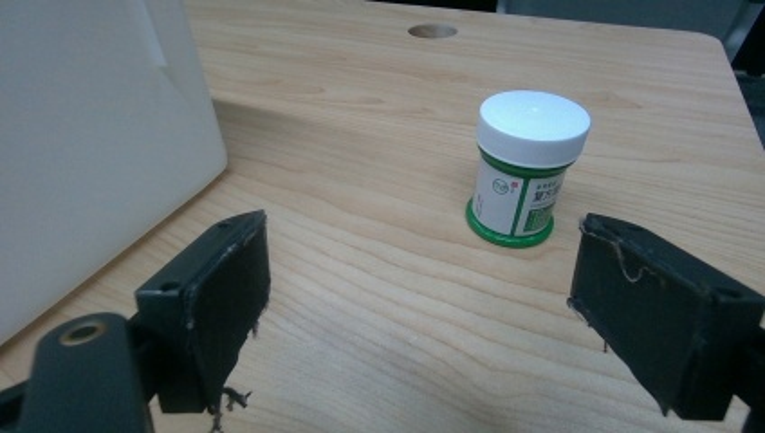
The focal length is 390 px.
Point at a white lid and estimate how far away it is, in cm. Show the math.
Position in the image: (533, 121)
Endpoints: (478, 120), (585, 138)
Apparent span = √((585 - 478)² + (138 - 120)²) = 109 px
Real span ≈ 3.8 cm
Distance from the camera = focal length · real span / apparent span = 390 · 3.8 / 109 = 13.6 cm
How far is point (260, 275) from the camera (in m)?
0.09
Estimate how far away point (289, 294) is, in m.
0.15
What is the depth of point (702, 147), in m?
0.23
